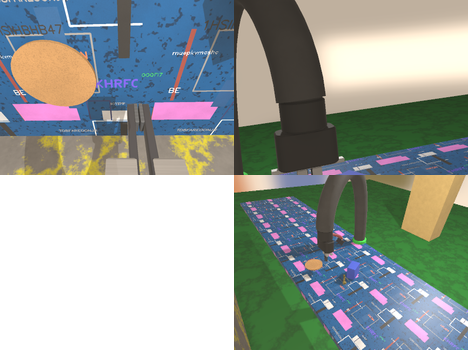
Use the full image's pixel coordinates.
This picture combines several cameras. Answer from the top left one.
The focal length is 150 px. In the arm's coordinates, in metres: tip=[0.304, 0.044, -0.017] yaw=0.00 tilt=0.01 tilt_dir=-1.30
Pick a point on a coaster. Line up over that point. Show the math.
Coaster: pixel (53, 73)
Where the gripper would land: (131, 55)
Error right in the image ≈ -0.082 m
Error up in the image ≈ -0.017 m
Image right, in the arm's axes = (cos(yaw), sin(yaw)) = (cos(0.00), sin(0.00)) = (1.000, 0.000)
Image up, in the arm's axes = (-sin(yaw), cos(yaw)) = (0.000, 1.000)
Move = error right · image right + error up · image up = -0.082 · (1.000, 0.000) + (-0.017) · (0.000, 1.000) = (-0.082, -0.017) m
Target = tip + move = (0.304, 0.044) + (-0.082, -0.017) = (0.222, 0.027) m
Distance to move = √((-0.082)² + (-0.017)²) = 0.084 m
Lined up to begin with (within 0.02 m)? 0.084 ≥ 0.02, so no
